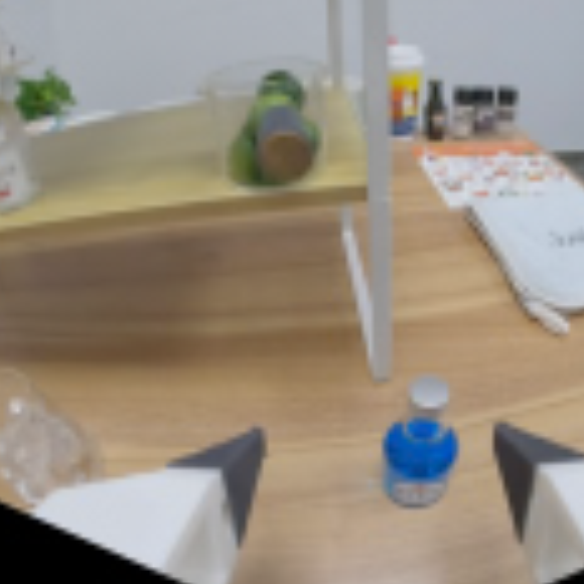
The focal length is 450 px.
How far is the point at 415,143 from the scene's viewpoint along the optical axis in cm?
63.8

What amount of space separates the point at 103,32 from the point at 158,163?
1974mm

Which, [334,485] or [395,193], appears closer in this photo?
[334,485]

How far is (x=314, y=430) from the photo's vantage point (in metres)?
0.290

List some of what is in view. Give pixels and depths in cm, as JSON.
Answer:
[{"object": "wooden table", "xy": [561, 390], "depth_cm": 27.4}, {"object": "small blue-capped bottle", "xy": [420, 450], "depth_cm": 20.4}]

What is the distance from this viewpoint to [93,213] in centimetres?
22.0

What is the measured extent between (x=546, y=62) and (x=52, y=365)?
2.378 meters

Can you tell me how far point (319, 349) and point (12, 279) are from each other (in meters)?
0.400

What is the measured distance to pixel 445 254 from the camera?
1.368 ft

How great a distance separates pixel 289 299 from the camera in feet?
1.303

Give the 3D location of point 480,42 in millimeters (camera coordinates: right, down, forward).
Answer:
(873, -1179, 1708)

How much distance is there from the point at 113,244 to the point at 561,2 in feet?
7.498

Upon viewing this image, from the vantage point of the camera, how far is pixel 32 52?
1.497 meters

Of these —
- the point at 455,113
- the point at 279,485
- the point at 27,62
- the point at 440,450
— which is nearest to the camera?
the point at 440,450

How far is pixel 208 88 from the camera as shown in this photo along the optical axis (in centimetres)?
20.0

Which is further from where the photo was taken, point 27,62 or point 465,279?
point 27,62

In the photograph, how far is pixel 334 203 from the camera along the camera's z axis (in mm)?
218

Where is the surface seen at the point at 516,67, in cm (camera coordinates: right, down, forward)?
(109.5, -110.4, 177.5)
